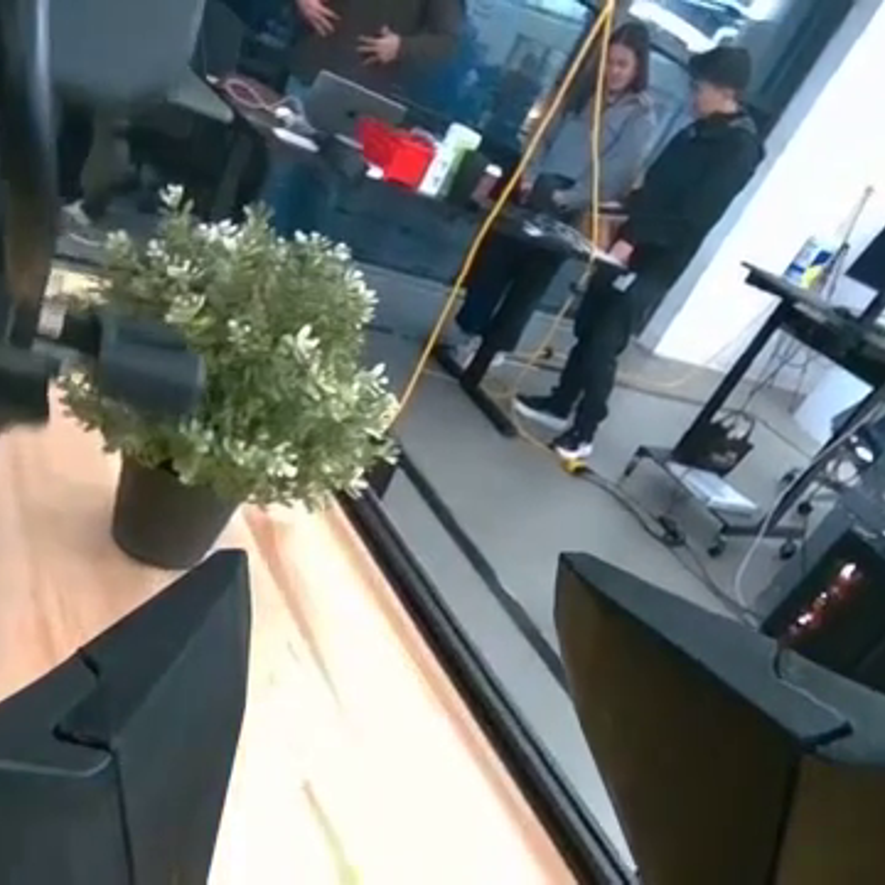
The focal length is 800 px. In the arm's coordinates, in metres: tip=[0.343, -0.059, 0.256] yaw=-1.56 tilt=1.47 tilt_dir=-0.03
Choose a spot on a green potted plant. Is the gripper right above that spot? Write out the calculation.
Green potted plant: pixel (266, 296)
Going straight down, the gripper lands: below the picture
Offset right in the picture ≈ -0.028 m
Offset up in the picture ≈ 0.311 m
Picture right, in the arm's axes = (cos(yaw), sin(yaw)) = (cos(-1.56), sin(-1.56)) = (0.011, -1.000)
Picture up, in the arm's axes = (-sin(yaw), cos(yaw)) = (1.000, 0.011)
Move = offset right × picture right + offset up × picture up = -0.028 × (0.011, -1.000) + 0.311 × (1.000, 0.011) = (0.311, 0.031) m
New position = tip + move = (0.343, -0.059) + (0.311, 0.031) = (0.654, -0.028) m
Length of the move = √(0.311² + 0.031²) = 0.313 m
Lined up (within 0.02 m)? 0.313 ≥ 0.02, so no
